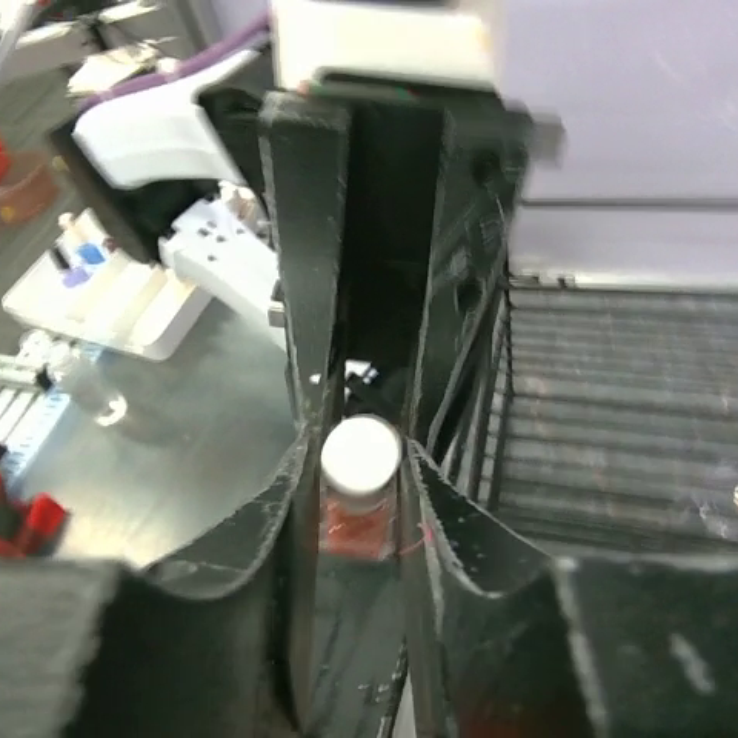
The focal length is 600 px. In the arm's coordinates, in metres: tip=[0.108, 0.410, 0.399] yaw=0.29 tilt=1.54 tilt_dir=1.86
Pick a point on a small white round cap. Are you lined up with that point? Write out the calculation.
Small white round cap: pixel (362, 449)
Going straight down, the gripper lands at: (460, 714)
Error right in the image ≈ 0.004 m
Error up in the image ≈ -0.011 m, after correcting for the viewing angle (in raw pixels, the point is above the landing spot)
Image right, in the arm's axes = (cos(yaw), sin(yaw)) = (cos(0.29), sin(0.29)) = (0.958, 0.286)
Image up, in the arm's axes = (-sin(yaw), cos(yaw)) = (-0.286, 0.958)
Move = error right × image right + error up × image up = 0.004 × (0.958, 0.286) + (-0.011) × (-0.286, 0.958) = (0.007, -0.009) m
Goal = tip + move = (0.108, 0.410) + (0.007, -0.009) = (0.115, 0.401) m
Length of the move = √(0.007² + (-0.009)²) = 0.011 m
Lined up (within 0.02 m)? 0.011 < 0.02, so yes
